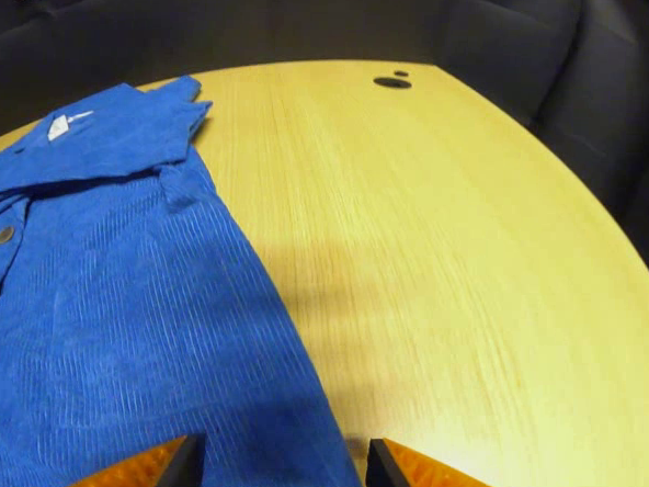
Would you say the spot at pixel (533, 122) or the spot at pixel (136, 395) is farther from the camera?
the spot at pixel (533, 122)
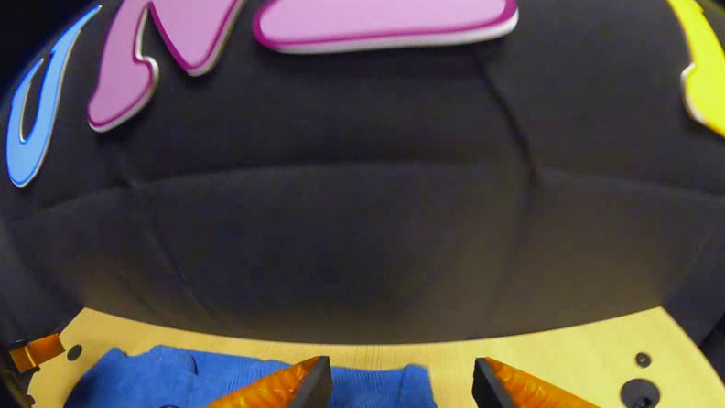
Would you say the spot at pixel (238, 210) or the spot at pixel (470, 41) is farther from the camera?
the spot at pixel (238, 210)
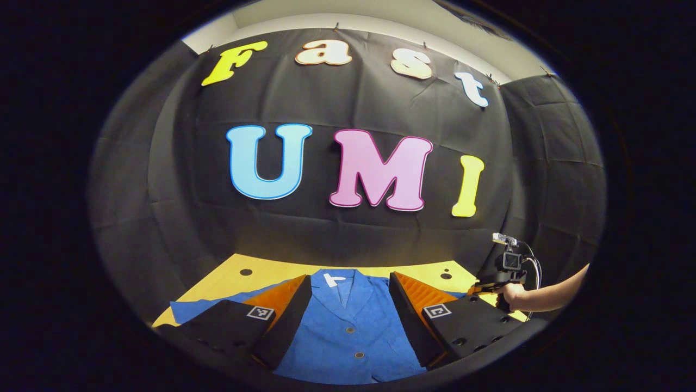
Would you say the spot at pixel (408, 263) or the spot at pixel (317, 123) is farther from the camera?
the spot at pixel (408, 263)
